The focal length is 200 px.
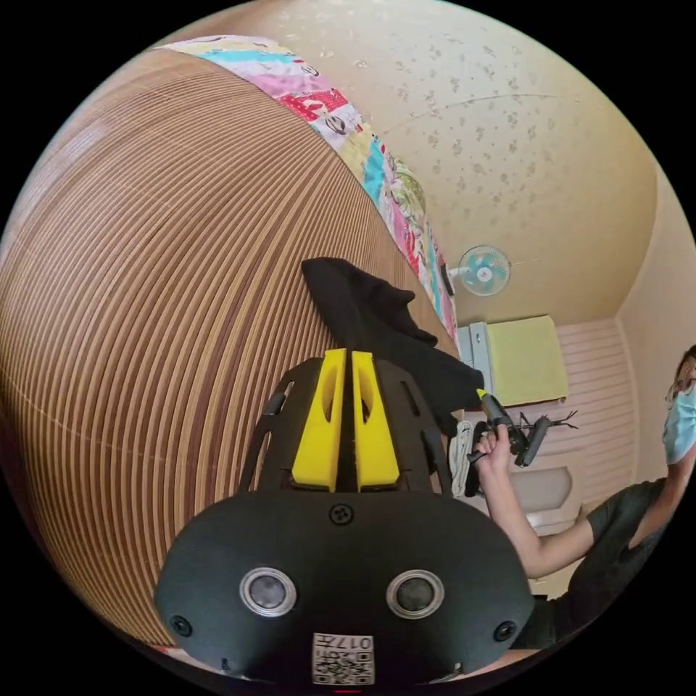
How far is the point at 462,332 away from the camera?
91.62 inches

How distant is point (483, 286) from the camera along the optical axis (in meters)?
1.324

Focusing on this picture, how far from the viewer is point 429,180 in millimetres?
995

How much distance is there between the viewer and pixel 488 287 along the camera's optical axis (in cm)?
130.8

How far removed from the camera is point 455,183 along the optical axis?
974 millimetres

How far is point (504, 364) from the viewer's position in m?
2.049

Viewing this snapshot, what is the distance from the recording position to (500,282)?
4.074 feet

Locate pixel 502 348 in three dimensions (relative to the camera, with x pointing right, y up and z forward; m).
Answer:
(1.864, 0.083, 2.109)

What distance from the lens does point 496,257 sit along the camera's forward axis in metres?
1.152

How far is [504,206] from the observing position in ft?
3.291
